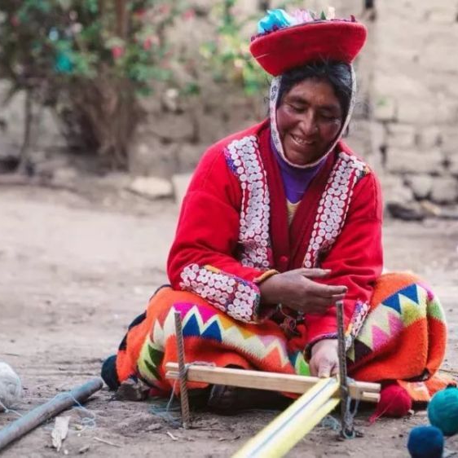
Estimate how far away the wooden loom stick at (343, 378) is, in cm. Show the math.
Edge pixels: (342, 301), (347, 438)
Real size ≈ 33.9 cm
Apparent size = sqrt((347 - 342)^2 + (438 - 301)^2) = 137 px
Focal length ≈ 950 px
Depth = focal length * real size / apparent size = 950 * 33.9 / 137 = 235.1 cm
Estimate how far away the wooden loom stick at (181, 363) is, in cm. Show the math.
Edge pixels: (176, 311), (186, 428)
Real size ≈ 30.5 cm
Apparent size = sqrt((186 - 176)^2 + (428 - 311)^2) = 117 px
Depth = focal length * real size / apparent size = 950 * 30.5 / 117 = 247.6 cm
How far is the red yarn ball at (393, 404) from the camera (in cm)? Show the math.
Edge pixels: (370, 420), (407, 391)
Real size ≈ 13.4 cm
Apparent size = sqrt((407 - 370)^2 + (420 - 391)^2) = 47 px
Depth = focal length * real size / apparent size = 950 * 13.4 / 47 = 270.9 cm
